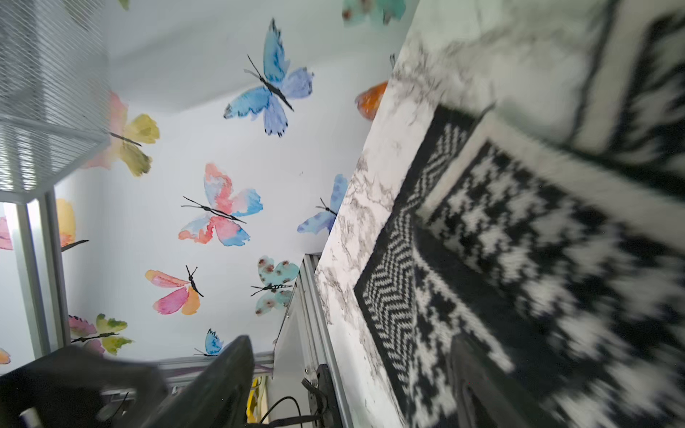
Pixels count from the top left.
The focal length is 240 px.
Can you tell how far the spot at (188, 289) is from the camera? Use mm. Somewhere near 471 millimetres.
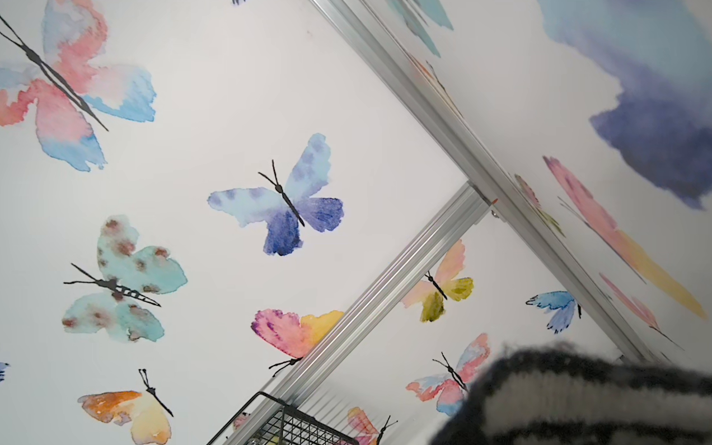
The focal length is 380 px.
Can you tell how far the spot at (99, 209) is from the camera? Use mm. Somewhere near 433 millimetres.
